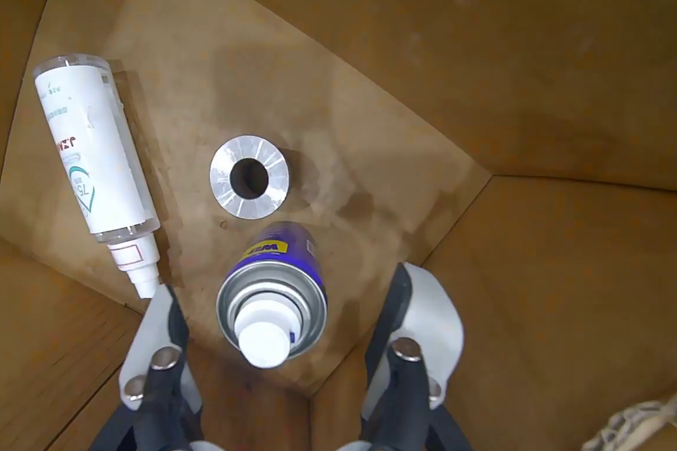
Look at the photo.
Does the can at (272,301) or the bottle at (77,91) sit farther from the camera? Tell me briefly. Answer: Looks like the bottle.
